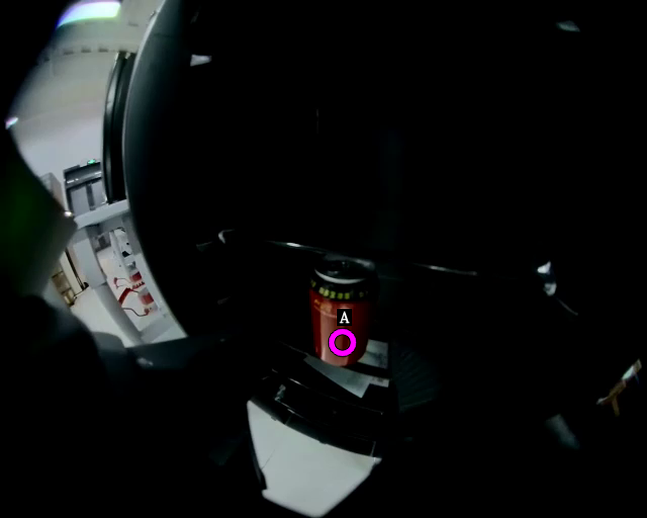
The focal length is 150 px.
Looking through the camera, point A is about 0.127 m away.
